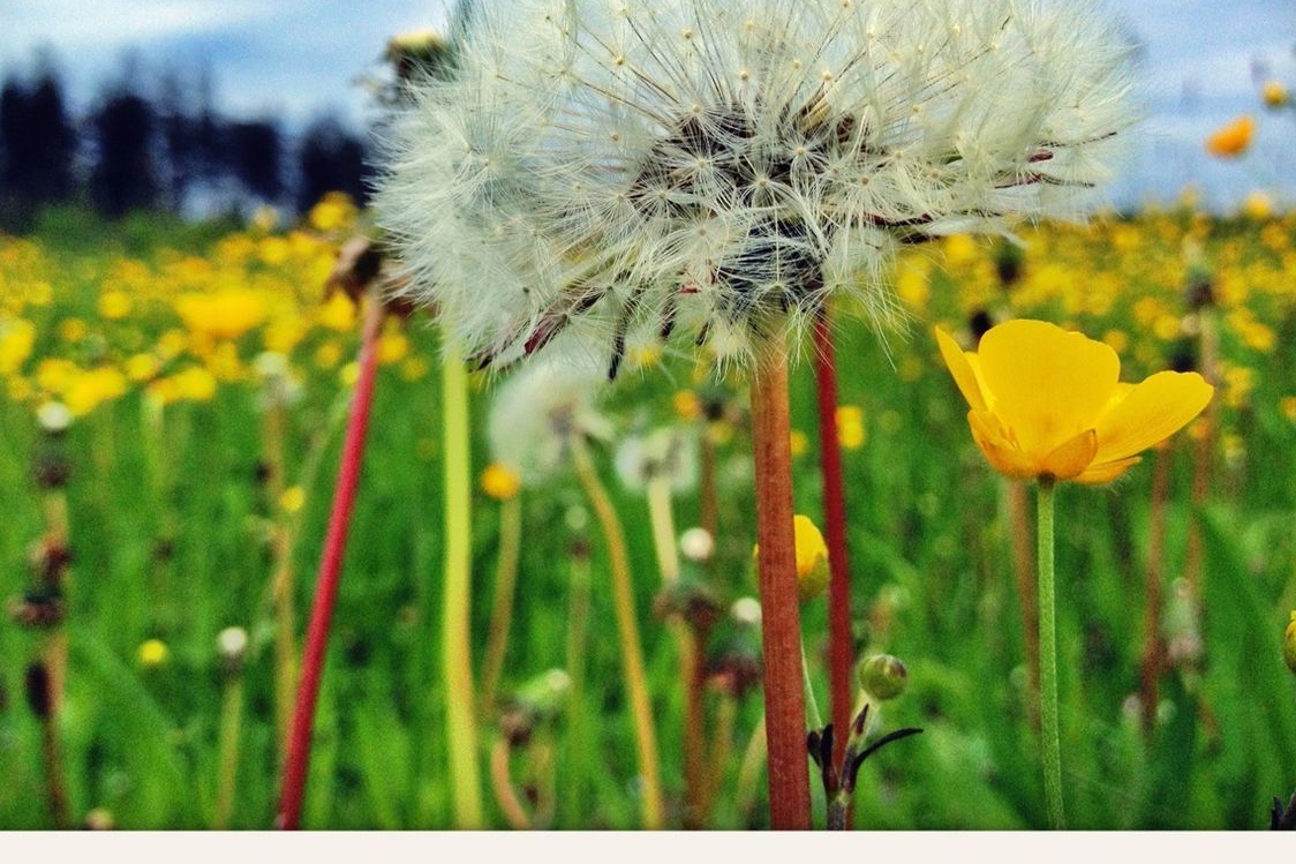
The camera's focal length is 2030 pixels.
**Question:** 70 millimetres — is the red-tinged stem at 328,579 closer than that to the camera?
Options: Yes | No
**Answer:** No

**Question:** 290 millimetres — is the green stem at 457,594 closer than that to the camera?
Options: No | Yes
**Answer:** Yes

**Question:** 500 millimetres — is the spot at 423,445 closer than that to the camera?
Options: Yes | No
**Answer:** Yes

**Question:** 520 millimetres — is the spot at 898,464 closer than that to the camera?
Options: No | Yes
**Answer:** Yes

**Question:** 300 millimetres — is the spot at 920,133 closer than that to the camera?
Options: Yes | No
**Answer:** Yes

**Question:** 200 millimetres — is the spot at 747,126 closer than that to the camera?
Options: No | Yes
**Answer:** Yes

